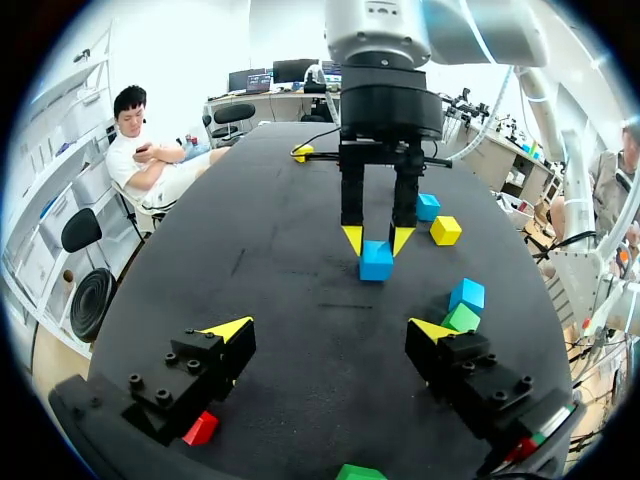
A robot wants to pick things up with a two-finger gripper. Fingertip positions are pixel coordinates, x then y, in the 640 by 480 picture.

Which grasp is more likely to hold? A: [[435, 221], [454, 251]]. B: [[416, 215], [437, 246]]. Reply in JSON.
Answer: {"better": "A", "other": "blocked"}

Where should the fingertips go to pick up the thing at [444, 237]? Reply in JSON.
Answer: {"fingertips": [[424, 242], [462, 234]]}

